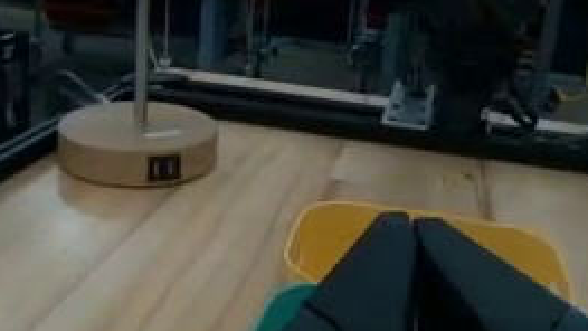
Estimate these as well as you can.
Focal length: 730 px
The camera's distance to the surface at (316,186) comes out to 639 mm.
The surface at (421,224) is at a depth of 101 mm.
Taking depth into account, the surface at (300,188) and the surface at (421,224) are 530 mm apart.
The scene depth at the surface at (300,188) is 631 mm.
